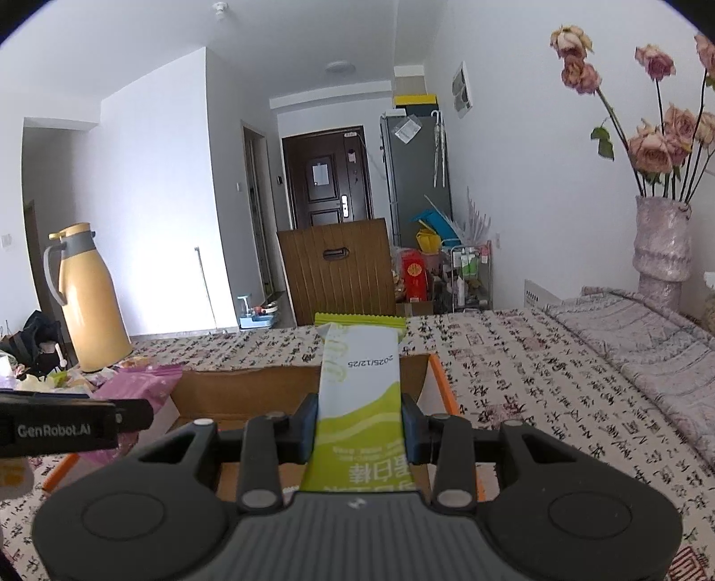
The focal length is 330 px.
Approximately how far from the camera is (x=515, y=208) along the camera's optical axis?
1.414 metres

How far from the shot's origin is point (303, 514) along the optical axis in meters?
0.051

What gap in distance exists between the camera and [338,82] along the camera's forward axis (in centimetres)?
350.5

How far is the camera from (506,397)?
0.351 m

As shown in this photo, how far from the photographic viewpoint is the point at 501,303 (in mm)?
1811

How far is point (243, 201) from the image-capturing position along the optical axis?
306.0cm

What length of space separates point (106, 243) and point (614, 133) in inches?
149.20

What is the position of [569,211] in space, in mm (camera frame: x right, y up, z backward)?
(728, 388, -940)

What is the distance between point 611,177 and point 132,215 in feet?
11.157

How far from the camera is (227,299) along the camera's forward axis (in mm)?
2741

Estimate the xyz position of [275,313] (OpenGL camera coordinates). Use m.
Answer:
(-0.760, 0.089, -2.948)

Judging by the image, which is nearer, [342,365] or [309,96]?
[342,365]

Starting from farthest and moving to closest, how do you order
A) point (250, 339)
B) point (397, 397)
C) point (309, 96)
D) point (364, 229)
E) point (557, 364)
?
point (309, 96) > point (364, 229) > point (250, 339) > point (557, 364) > point (397, 397)

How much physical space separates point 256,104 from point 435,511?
14.494 ft

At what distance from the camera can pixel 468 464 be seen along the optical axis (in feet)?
0.222

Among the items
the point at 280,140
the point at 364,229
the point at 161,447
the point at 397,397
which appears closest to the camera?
the point at 161,447

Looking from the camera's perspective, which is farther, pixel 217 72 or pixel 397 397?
pixel 217 72

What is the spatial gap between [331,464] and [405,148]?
3041 mm

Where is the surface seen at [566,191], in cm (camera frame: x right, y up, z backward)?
(72.2, 45.7, -92.7)

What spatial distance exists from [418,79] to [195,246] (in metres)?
2.899

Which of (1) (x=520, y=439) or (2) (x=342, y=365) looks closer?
(1) (x=520, y=439)

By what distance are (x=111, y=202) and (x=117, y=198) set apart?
100 millimetres

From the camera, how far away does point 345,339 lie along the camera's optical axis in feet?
0.533
